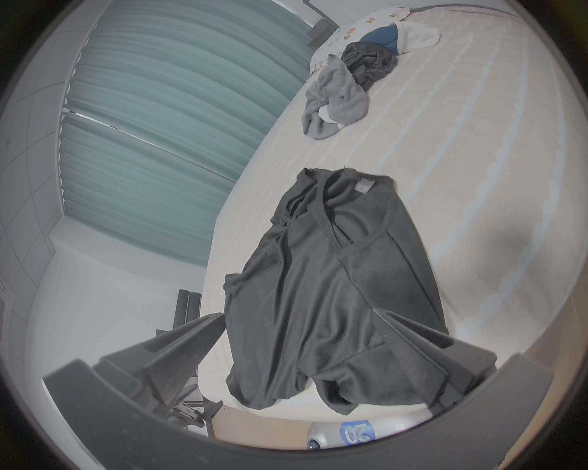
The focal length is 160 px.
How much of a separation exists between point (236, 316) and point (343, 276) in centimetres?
36.4

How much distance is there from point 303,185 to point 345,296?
0.225 meters

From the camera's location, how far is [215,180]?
1.552 metres

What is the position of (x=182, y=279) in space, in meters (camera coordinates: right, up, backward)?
(-1.721, -0.692, -2.113)

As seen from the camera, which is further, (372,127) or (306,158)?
(306,158)

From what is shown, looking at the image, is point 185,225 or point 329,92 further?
point 185,225

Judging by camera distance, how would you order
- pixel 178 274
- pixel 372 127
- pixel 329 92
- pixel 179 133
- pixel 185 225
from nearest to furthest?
1. pixel 372 127
2. pixel 329 92
3. pixel 179 133
4. pixel 185 225
5. pixel 178 274

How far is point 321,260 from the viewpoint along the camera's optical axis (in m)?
0.252

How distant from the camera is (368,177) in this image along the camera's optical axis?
7.75 inches

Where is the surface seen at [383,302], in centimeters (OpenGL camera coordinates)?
(9.2, -6.9, -14.2)

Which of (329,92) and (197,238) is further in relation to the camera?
(197,238)

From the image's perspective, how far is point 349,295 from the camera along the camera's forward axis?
0.623ft

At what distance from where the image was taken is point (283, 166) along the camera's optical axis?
0.533 m

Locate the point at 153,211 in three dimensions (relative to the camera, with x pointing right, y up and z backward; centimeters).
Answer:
(-173.9, 29.5, -155.9)

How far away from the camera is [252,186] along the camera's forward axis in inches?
30.44

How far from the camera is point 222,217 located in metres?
1.236

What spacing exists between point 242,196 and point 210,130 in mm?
953

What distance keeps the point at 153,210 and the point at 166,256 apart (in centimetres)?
89.5

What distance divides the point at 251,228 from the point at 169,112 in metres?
1.506

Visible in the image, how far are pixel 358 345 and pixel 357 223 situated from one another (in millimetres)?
157

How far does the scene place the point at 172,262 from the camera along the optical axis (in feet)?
6.988

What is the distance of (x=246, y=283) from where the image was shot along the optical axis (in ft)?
1.393

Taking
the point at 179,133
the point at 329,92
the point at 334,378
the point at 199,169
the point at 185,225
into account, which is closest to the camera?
the point at 334,378
